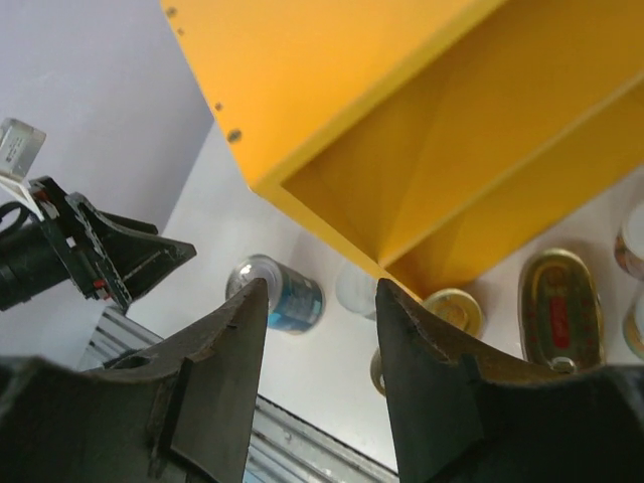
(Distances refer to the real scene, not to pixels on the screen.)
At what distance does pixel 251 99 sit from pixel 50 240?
21.2cm

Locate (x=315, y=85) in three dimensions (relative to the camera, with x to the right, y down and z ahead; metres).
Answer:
(-0.005, -0.080, 0.199)

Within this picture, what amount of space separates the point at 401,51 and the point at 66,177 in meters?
0.698

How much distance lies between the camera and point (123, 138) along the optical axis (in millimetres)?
742

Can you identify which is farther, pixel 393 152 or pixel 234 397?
pixel 393 152

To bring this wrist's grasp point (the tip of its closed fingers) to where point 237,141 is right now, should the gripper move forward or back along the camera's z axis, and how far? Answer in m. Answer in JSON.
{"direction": "forward", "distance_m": 0.064}

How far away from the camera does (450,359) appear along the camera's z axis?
0.076 m

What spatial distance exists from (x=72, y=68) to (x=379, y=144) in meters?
0.585

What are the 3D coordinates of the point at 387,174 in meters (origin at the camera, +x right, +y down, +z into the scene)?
(0.056, -0.060, 0.352)

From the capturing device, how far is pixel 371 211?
347 millimetres

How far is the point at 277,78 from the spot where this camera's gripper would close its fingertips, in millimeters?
127

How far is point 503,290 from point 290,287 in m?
0.250

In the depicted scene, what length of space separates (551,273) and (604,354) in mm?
86

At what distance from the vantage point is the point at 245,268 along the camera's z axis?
49.0cm

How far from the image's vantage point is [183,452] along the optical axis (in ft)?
0.211

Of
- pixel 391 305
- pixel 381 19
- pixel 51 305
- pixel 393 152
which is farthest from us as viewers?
pixel 51 305

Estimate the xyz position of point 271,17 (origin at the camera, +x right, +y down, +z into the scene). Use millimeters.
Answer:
(-33, -136, 238)

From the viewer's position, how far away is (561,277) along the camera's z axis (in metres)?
0.391

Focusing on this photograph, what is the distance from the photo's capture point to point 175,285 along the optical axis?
0.712 m

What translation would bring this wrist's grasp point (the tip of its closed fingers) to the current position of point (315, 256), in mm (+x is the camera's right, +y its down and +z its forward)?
(-13, 5, 438)

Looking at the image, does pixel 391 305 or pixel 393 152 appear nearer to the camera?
pixel 391 305

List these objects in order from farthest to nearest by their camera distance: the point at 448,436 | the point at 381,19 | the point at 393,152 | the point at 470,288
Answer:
the point at 470,288, the point at 393,152, the point at 381,19, the point at 448,436

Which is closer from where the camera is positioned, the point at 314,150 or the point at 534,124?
the point at 314,150

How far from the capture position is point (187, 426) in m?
0.061

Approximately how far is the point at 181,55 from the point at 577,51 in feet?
2.410

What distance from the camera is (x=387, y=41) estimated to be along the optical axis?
0.186 meters

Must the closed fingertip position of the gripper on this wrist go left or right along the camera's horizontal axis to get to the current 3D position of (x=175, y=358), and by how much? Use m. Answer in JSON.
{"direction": "left", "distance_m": 0.027}
